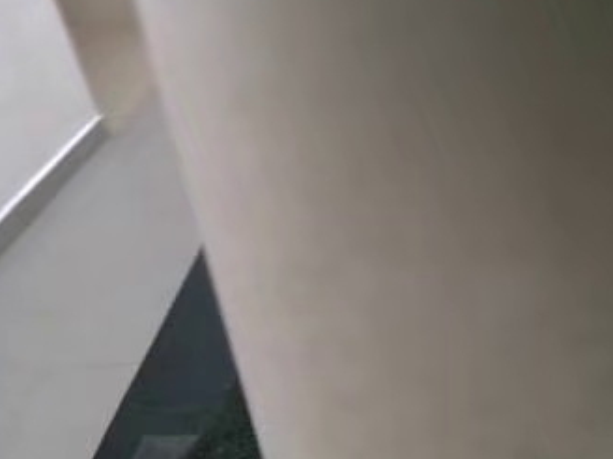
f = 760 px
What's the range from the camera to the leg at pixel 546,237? roughly 4.8 cm
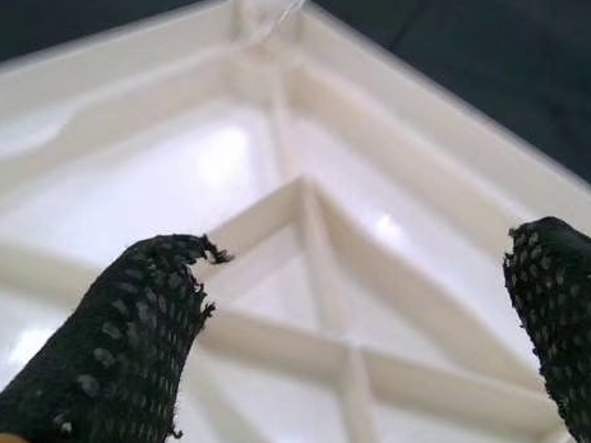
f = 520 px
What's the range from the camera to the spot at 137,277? roughly 7.8 cm
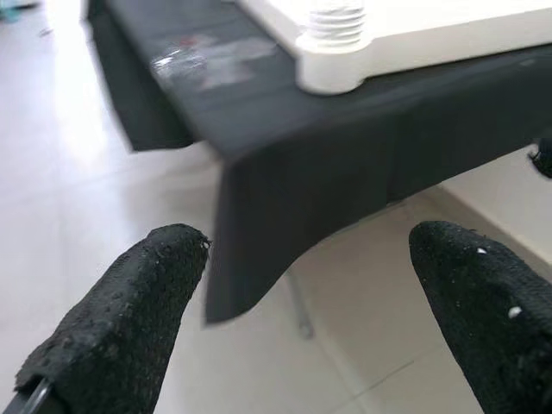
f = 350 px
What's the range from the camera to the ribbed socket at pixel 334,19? roughly 28.7 cm
